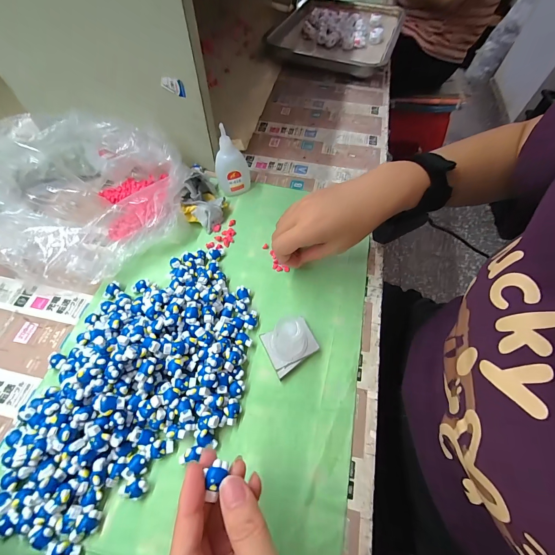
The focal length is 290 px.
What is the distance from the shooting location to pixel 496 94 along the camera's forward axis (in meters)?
1.335

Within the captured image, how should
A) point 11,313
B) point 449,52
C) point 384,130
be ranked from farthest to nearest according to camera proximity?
1. point 449,52
2. point 384,130
3. point 11,313

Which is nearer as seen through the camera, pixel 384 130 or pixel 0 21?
pixel 0 21

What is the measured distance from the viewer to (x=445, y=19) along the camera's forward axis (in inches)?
24.52

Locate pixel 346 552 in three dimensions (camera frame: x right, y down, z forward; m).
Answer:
(0.052, 0.209, 0.220)

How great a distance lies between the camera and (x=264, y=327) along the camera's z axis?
31.3 cm

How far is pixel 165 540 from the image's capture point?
22.4 centimetres

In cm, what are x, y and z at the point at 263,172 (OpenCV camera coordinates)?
(-2.1, -16.0, 44.3)

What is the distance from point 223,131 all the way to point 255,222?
0.117 metres

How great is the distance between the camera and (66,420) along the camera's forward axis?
24.2 centimetres

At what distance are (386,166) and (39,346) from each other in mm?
406

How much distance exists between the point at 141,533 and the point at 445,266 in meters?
1.194

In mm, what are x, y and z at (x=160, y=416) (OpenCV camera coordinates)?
(-102, 122, 254)

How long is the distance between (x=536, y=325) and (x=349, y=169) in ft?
1.089

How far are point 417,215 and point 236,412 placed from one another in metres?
0.278

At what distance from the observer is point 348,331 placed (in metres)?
0.311

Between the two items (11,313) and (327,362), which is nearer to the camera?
(327,362)

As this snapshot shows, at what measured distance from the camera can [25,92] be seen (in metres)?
0.401

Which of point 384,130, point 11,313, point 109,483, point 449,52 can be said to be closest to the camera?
point 109,483

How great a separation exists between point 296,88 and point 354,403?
572 millimetres

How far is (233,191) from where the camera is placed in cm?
41.1

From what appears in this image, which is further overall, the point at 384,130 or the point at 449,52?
the point at 449,52

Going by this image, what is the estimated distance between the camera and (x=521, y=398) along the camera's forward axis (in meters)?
0.168
